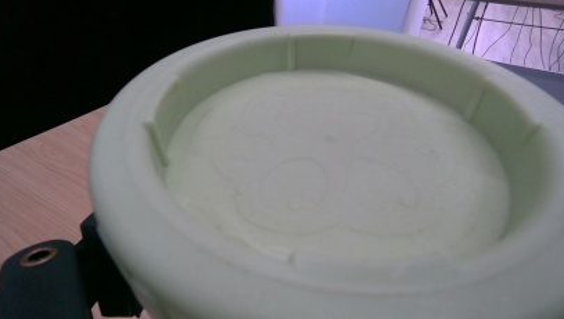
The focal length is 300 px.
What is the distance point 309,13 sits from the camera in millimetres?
1690

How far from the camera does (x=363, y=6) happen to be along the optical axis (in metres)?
1.57

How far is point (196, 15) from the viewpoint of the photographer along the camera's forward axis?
118.6 centimetres

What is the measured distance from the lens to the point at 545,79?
54.05 inches

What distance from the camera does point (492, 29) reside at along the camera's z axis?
167.9 cm

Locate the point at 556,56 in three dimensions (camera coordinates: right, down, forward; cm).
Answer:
(144.1, -54.3, 156.4)

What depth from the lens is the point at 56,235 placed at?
30.7cm

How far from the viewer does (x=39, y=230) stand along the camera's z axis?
0.31 metres

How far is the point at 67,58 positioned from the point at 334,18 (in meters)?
1.30

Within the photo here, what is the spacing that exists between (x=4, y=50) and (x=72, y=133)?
1.902ft

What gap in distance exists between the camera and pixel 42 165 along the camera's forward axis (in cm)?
39.0

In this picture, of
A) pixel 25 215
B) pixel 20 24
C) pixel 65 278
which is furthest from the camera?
pixel 20 24

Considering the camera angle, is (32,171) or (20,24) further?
(20,24)

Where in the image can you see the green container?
(337,178)

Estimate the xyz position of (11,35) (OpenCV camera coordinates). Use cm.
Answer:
(-70.2, -32.3, 77.7)

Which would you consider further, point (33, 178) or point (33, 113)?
point (33, 113)

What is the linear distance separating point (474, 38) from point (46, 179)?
2.04m

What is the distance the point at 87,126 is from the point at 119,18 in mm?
683
